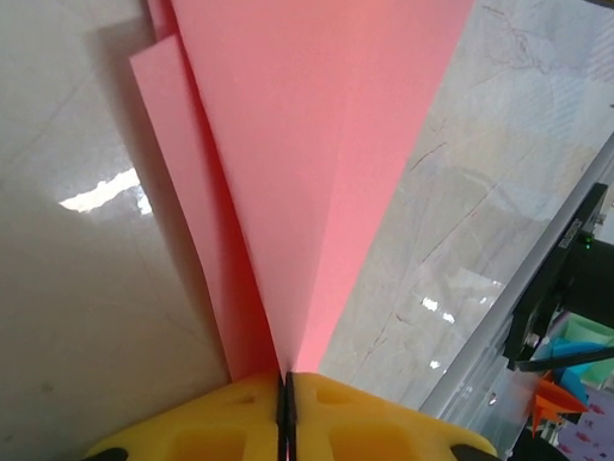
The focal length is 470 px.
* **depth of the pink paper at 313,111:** 0.08 meters
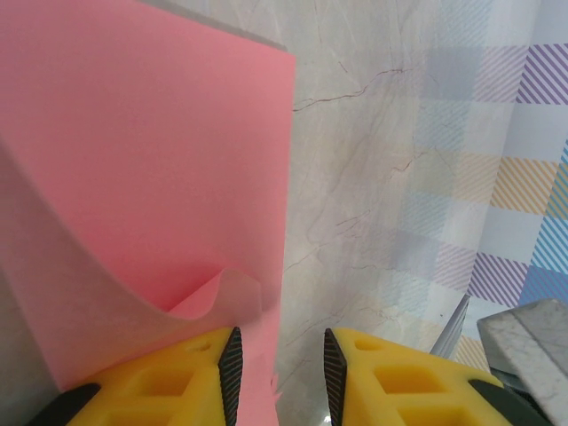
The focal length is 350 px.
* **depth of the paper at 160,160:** 0.07 meters
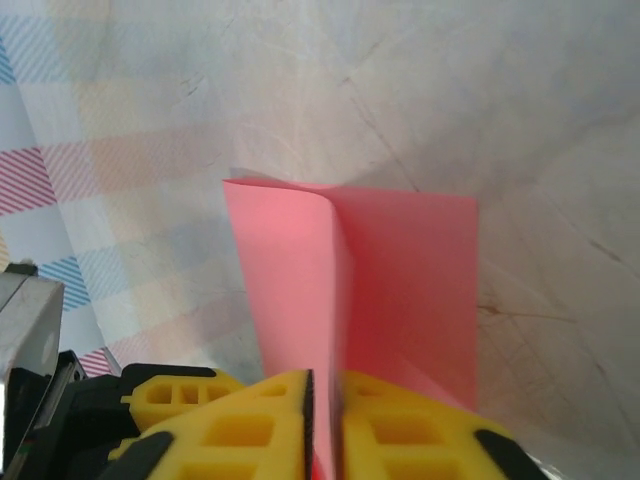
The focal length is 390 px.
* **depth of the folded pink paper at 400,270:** 0.09 meters
